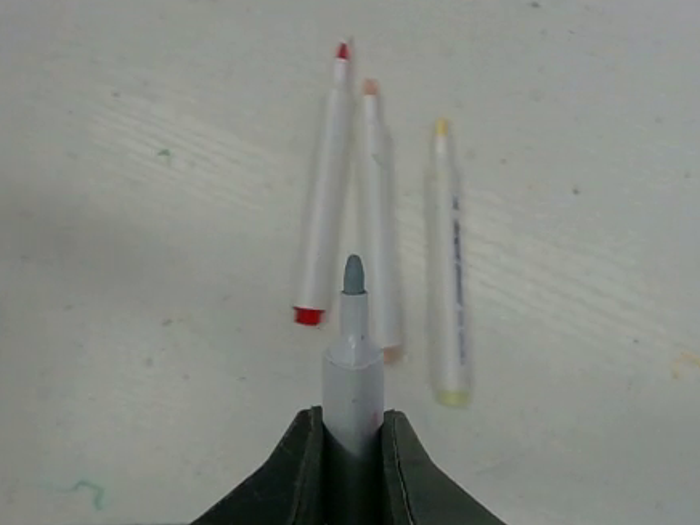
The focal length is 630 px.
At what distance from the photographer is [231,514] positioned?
3.27 inches

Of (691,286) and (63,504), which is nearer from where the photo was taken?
(691,286)

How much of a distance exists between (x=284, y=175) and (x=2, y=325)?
138mm

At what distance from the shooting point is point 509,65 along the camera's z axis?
254 millimetres

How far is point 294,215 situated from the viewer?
260 millimetres

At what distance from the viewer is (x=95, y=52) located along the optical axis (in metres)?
0.271

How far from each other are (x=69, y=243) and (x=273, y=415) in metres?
0.113

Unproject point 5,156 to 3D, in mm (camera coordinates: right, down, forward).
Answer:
(-147, -45, 273)

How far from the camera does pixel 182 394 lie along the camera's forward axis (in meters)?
0.261

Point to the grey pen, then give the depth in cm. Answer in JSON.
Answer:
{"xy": [352, 358], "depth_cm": 12.0}

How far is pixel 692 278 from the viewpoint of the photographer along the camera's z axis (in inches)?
9.55

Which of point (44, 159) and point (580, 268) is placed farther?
point (44, 159)

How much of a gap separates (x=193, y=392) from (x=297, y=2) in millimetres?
164

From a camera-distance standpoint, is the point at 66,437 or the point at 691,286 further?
the point at 66,437

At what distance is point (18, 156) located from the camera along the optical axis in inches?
10.74

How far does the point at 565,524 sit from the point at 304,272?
14.6cm

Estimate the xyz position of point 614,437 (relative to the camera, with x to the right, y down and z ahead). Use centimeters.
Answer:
(10.5, 6.9, 24.3)

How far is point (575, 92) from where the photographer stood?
251 mm
